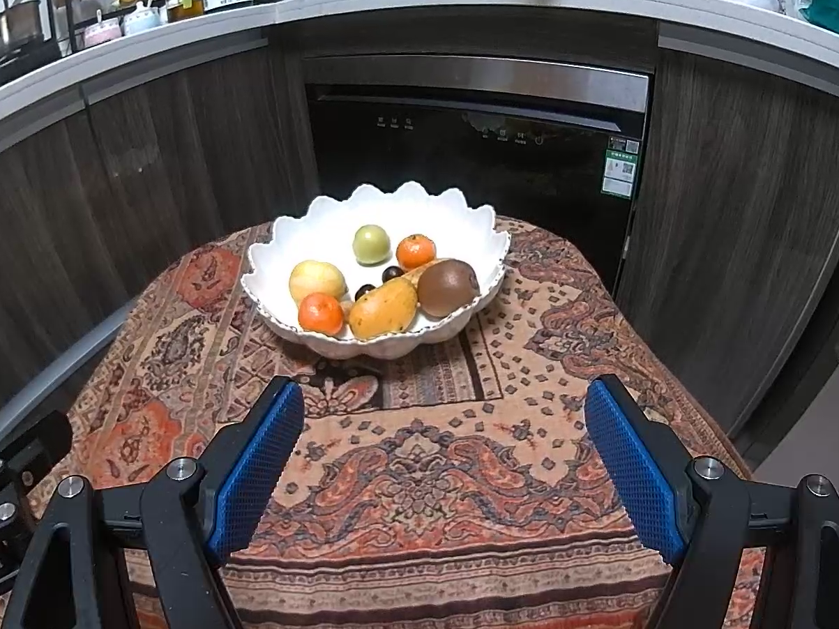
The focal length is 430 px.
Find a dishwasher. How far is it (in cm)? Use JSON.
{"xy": [480, 132], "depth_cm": 62.4}
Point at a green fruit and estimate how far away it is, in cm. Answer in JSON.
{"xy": [369, 243], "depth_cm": 50.6}
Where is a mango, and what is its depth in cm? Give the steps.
Location: (383, 307)
Endpoints: (348, 317), (418, 300)
Size in the image = √((418 - 348)² + (317 - 300)²) = 72 px
Physical size ≈ 7.0 cm
Distance from the camera = focal length · physical size / size in the image = 430 · 7.0 / 72 = 41.8 cm
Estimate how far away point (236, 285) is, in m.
0.51
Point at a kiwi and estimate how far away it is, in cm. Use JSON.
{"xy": [448, 289], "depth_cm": 41.2}
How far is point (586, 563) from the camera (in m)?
0.23
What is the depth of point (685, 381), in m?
0.67
